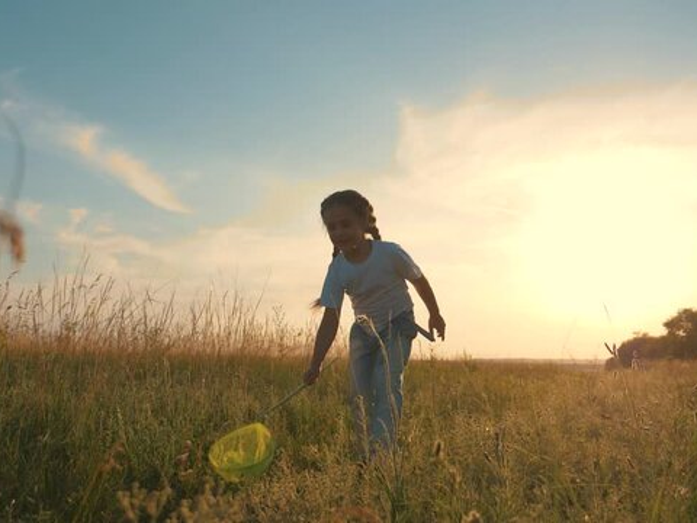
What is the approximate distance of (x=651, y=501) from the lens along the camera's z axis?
2304 mm

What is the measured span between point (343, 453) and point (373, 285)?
1.14 m

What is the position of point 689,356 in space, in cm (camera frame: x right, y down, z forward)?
(1179, 330, 2332)

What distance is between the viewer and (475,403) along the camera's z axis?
6.59 metres

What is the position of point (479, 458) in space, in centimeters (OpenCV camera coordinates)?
(69, 104, 350)

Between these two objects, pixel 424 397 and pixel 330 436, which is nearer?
pixel 330 436

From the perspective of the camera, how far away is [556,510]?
239cm

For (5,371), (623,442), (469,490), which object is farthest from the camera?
(5,371)

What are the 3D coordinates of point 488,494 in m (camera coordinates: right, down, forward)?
(0.57, 0.95, 2.71)

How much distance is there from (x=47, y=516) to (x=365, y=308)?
2.41 m

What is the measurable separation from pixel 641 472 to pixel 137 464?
2.53 meters

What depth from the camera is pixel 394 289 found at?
14.4 feet

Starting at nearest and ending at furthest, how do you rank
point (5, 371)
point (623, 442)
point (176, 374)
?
point (623, 442) < point (5, 371) < point (176, 374)

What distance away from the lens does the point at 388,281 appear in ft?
14.3

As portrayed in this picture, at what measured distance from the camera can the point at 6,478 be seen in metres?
2.97

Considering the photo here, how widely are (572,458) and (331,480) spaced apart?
52.9 inches

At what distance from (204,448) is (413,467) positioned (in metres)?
1.37

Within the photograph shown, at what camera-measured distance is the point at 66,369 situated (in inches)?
218

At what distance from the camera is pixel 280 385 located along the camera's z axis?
6571 mm

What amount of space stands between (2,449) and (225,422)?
4.61 ft

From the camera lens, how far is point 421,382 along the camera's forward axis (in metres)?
7.65

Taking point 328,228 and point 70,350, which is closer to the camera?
point 328,228

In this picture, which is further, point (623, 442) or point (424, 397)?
point (424, 397)
